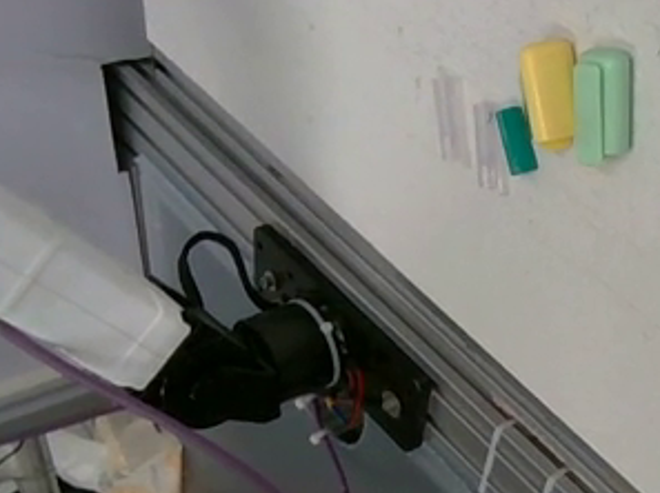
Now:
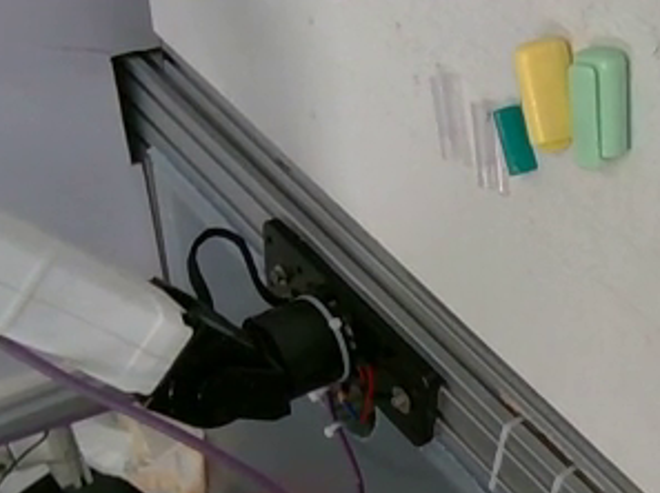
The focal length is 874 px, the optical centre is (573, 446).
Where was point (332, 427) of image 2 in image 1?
[318, 435]
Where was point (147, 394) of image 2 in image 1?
[140, 389]
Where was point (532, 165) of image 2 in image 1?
[533, 165]
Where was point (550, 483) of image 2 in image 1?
[541, 484]
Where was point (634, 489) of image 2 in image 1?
[628, 488]
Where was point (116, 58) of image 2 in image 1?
[107, 66]
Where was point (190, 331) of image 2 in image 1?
[187, 328]
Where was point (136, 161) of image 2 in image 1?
[123, 169]
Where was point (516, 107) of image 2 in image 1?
[518, 108]
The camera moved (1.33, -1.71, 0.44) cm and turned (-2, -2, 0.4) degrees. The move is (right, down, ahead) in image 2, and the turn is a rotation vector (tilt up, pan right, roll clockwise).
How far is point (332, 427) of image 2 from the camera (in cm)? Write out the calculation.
Same point in image 1: (318, 435)
Lens distortion: small
Without the rotation = (318, 435) rotated by (2, 2, -0.4) degrees = (350, 406)
Shift in y = 406 - 427 = -21 px
Pixels from centre = 406 - 446 = -40 px
Depth = (focal length * move down - pixels from centre * move ahead) / shift = (874 * (-1.71) - (-40) * 0.44) / (-21) = (-1494.54 - (-17.6)) / (-21) = -1476.94 / (-21) = 70.3 cm
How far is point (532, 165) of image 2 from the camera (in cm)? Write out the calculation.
Same point in image 1: (533, 165)
Lens distortion: small
Without the rotation = (533, 165) rotated by (2, 2, -0.4) degrees = (561, 131)
Shift in y = 131 - 165 = -34 px
Pixels from centre = 131 - 446 = -315 px
Depth = (focal length * move down - pixels from centre * move ahead) / shift = (874 * (-1.71) - (-315) * 0.44) / (-34) = (-1494.54 - (-138.6)) / (-34) = -1355.94 / (-34) = 39.9 cm
